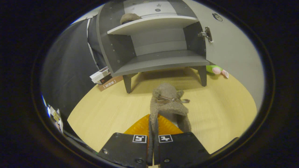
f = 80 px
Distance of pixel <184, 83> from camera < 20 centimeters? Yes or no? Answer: No.
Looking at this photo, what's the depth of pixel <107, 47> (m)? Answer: 0.189 meters.
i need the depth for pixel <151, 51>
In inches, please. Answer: 16.1 inches.
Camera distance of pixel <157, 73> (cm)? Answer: 43.3 centimeters.
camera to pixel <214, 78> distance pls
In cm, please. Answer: 28.9 centimeters.
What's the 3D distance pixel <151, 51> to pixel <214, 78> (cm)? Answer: 39.4 centimeters.
